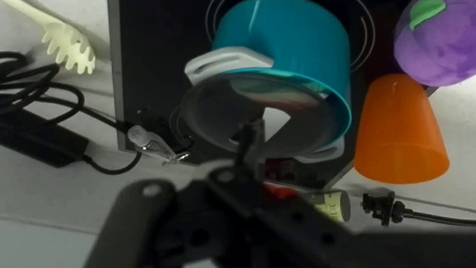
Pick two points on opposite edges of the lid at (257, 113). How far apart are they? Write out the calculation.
Actual size ≈ 11.1 cm
Opposite edges: (182, 99), (336, 129)
Size in the image = √((336 - 182)² + (129 - 99)²) = 157 px
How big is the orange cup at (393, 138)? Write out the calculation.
Actual size ≈ 9.7 cm
Opposite edges: (375, 80), (408, 183)
Size in the image = √((408 - 375)² + (183 - 80)²) = 108 px
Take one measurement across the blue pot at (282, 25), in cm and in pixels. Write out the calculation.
Actual size ≈ 10.4 cm
Opposite edges: (229, 10), (348, 86)
Size in the image = √((348 - 229)² + (86 - 10)²) = 141 px
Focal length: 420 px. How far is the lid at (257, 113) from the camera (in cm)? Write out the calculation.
Distance from the camera = focal length × actual size / size in the image = 420 × 11.1 / 157 = 29.7 cm
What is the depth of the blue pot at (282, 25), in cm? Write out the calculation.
Distance from the camera = focal length × actual size / size in the image = 420 × 10.4 / 141 = 31.0 cm
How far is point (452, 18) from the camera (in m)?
0.252
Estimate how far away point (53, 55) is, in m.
0.417
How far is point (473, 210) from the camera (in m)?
0.634
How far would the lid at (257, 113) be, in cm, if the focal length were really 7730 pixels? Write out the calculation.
Distance from the camera = focal length × actual size / size in the image = 7730 × 11.1 / 157 = 546.5 cm
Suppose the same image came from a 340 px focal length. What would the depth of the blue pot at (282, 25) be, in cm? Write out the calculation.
Distance from the camera = focal length × actual size / size in the image = 340 × 10.4 / 141 = 25.1 cm
